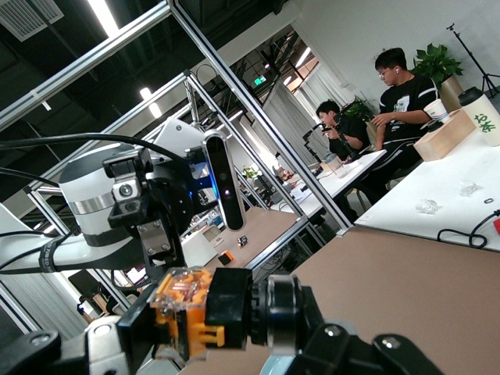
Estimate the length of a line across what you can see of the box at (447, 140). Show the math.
Actual size ≈ 9.6 cm
Endpoints: (438, 129), (454, 147)
Size in the image = √((454 − 438)² + (147 − 129)²) = 24 px
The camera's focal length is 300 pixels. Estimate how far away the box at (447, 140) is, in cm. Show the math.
Depth = focal length × actual size ÷ size in the image = 300 × 9.6 ÷ 24 = 120.0 cm
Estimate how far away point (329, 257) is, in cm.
113.8
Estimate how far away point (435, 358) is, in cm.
50.3
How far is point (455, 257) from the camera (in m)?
0.674
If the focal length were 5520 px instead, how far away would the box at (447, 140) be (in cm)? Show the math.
Depth = focal length × actual size ÷ size in the image = 5520 × 9.6 ÷ 24 = 2208.0 cm
